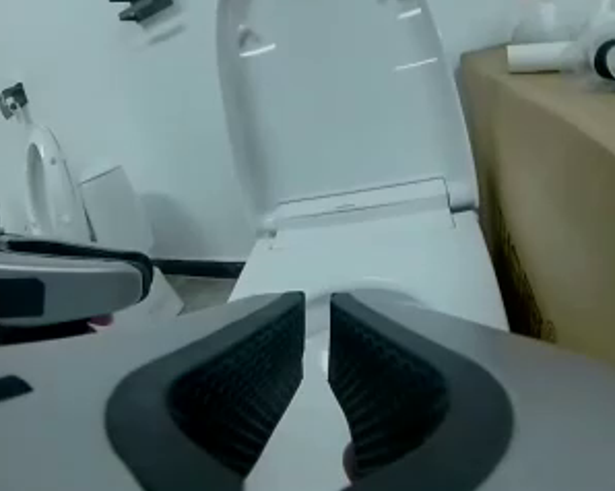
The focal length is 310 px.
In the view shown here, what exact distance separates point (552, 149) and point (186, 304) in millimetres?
1264

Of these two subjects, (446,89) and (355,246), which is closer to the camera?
(446,89)

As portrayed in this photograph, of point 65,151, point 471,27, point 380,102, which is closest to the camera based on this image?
point 380,102

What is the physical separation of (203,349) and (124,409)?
0.025 m

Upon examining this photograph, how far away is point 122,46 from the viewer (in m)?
0.795

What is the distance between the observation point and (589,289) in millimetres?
176

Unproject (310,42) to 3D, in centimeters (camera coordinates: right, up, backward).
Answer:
(0.3, 32.3, -42.7)

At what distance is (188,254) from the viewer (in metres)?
1.286

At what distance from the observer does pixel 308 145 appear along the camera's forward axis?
0.513m

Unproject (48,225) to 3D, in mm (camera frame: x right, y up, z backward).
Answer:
(-906, 12, -939)

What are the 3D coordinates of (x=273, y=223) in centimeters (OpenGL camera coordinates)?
(-6.1, 3.8, -56.2)

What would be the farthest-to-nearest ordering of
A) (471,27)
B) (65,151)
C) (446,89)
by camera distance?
(65,151)
(471,27)
(446,89)

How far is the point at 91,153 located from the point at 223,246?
70.7 cm

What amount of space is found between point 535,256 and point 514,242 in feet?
0.253

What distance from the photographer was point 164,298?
1125 millimetres

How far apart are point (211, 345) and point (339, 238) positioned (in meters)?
0.436

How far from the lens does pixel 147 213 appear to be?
1.223 m

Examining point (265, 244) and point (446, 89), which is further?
point (265, 244)

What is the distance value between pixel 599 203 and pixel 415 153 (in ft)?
1.120

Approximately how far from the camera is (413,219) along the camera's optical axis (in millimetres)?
471

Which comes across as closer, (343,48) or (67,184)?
(343,48)

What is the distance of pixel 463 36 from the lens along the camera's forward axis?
20.60 inches

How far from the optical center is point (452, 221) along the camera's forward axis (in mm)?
439
